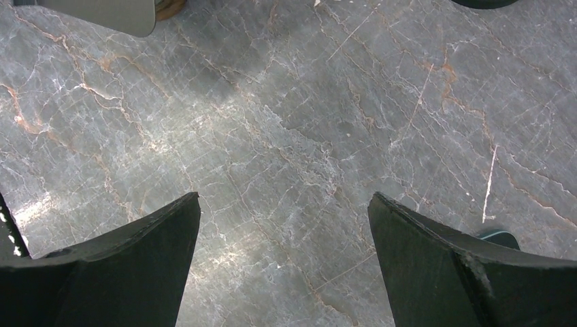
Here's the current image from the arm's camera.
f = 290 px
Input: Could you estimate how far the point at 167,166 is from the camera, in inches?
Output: 10.2 in
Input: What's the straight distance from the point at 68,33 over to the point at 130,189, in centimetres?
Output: 15.4 cm
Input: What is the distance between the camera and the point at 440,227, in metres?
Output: 0.098 m
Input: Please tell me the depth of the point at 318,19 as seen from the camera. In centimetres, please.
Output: 26.0 cm
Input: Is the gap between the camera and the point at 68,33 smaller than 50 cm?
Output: yes
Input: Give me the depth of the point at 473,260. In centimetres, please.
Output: 6.7 cm
